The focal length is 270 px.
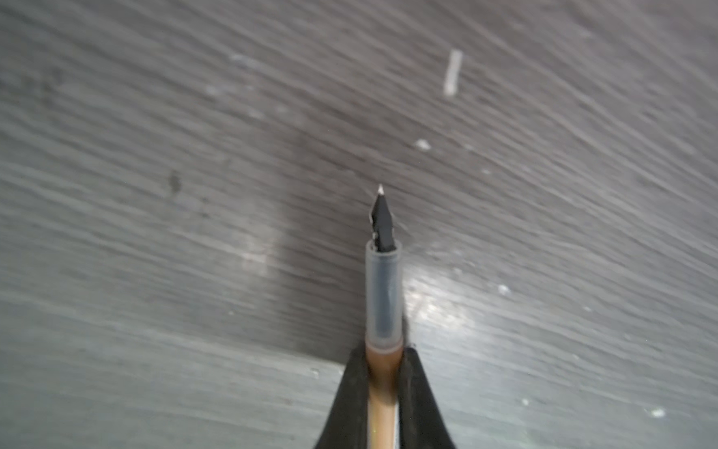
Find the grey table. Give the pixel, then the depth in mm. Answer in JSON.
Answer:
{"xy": [150, 189], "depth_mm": 75}

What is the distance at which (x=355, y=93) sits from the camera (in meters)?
0.067

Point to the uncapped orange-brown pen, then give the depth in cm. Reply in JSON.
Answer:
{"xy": [381, 403], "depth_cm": 9.3}

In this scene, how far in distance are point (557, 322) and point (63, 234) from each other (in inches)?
6.15

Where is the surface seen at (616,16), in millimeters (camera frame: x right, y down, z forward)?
(65, -49, 60)

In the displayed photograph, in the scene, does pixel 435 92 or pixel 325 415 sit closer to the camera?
pixel 435 92

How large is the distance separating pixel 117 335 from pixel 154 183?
0.050 metres

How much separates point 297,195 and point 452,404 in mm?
100

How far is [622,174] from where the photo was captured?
2.98 inches

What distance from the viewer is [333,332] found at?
0.311 feet

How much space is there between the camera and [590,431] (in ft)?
0.402

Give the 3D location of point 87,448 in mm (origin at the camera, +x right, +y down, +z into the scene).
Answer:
(-96, 74, 110)

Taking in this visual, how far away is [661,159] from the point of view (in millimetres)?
74

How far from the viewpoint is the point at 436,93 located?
67mm

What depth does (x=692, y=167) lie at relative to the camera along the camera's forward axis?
0.076m

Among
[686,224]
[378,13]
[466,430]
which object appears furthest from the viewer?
[466,430]

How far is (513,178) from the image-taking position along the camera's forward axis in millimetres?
76

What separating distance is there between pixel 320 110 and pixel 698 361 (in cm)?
18.2

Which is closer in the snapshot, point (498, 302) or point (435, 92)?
point (435, 92)
